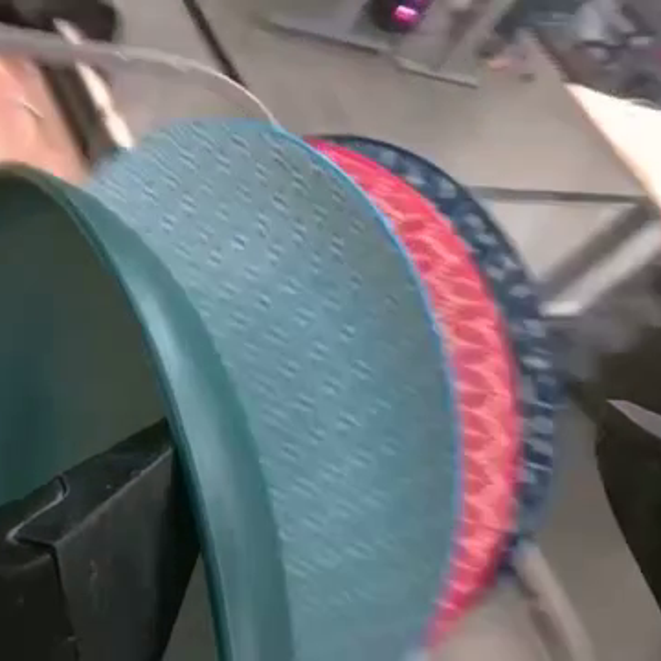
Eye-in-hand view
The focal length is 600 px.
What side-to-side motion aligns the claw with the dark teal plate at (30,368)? 4.2 inches to the left, approximately.
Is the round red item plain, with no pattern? No, the round red item has a lighter pattern on it.
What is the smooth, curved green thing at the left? A dish, like a plate or bowl
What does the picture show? A blurry close-up of a gripper by a smooth green dish, with round teal, red and navy patterned items lined up behind it.
